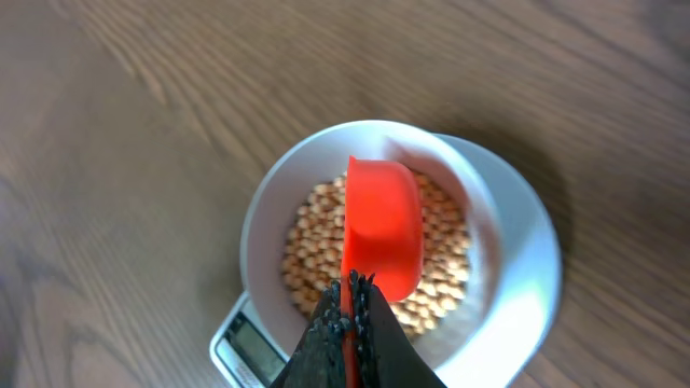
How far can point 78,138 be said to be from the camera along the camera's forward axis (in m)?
0.365

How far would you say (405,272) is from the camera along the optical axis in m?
0.120

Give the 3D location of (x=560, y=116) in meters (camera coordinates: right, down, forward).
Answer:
(0.137, -0.047, 0.218)

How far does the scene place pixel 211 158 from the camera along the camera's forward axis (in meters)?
0.301

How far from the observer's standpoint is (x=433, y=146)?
0.163 metres

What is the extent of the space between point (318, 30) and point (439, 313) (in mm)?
240

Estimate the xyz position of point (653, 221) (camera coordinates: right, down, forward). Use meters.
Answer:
(0.172, 0.016, 0.191)

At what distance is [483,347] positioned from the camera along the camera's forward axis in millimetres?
172

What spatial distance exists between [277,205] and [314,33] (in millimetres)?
177

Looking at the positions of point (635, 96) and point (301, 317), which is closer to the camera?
point (301, 317)

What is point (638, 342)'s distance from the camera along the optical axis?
18.2cm

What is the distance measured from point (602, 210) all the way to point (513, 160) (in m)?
0.056

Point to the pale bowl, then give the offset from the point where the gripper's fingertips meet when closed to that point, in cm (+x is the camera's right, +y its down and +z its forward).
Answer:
(264, 216), offset (-4.0, -2.2, 8.9)

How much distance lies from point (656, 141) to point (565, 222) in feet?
0.223

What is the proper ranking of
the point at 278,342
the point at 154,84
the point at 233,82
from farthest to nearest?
the point at 154,84, the point at 233,82, the point at 278,342

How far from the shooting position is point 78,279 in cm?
32.3

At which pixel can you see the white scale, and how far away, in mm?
[243, 343], 237 mm

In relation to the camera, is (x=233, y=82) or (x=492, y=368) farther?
(x=233, y=82)

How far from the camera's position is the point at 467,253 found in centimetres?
17.5

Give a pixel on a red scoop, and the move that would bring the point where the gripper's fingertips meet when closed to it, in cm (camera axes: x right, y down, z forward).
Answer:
[381, 220], offset (1.4, -2.5, 2.6)
